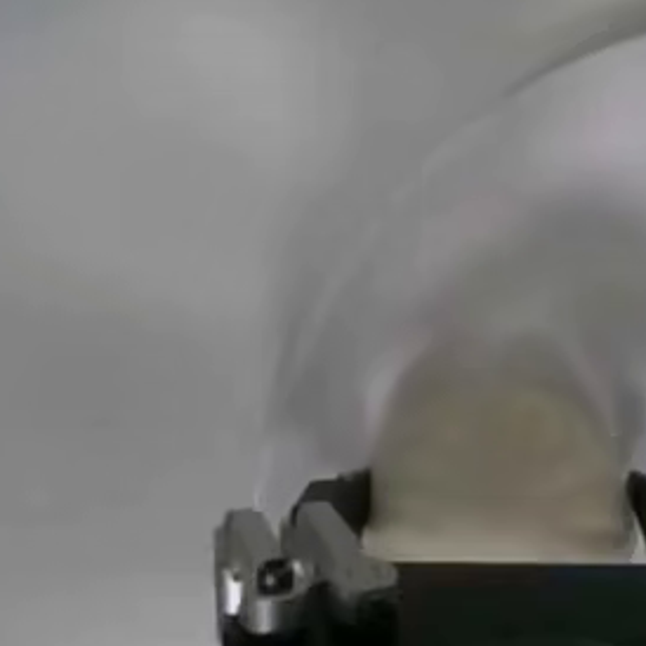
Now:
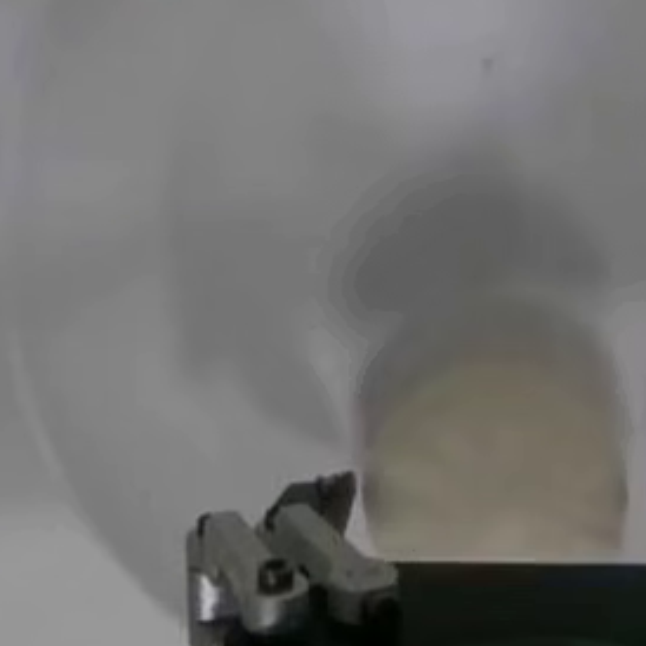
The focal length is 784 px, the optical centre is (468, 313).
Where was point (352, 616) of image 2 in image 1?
on the gripper
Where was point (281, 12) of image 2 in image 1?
[578, 263]
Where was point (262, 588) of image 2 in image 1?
on the gripper
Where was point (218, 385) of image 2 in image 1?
hidden
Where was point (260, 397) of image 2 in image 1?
hidden
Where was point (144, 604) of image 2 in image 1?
out of view
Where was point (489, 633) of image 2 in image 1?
on the gripper
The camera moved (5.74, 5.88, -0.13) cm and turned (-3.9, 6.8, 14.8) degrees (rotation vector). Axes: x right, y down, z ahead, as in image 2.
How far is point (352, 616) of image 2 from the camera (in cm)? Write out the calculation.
Same point in image 1: it moves with the camera, so can't triangulate
Estimated depth ≈ 14.5 cm
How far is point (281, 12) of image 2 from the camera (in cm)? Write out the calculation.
Same point in image 1: (578, 263)
Lens distortion: small
Corrected for the turn = (578, 263) rotated by (3.9, -6.8, -14.8) degrees = (462, 196)
Shift in y = 196 - 12 = 184 px
Pixels from centre = 196 - 313 = -117 px
Depth = (focal length × move down - pixels from centre × move ahead) / shift = (784 × 5.88 - (-117) × (-0.13)) / 184 = (4609.92 - 15.21) / 184 = 4594.71 / 184 = 25.0 cm
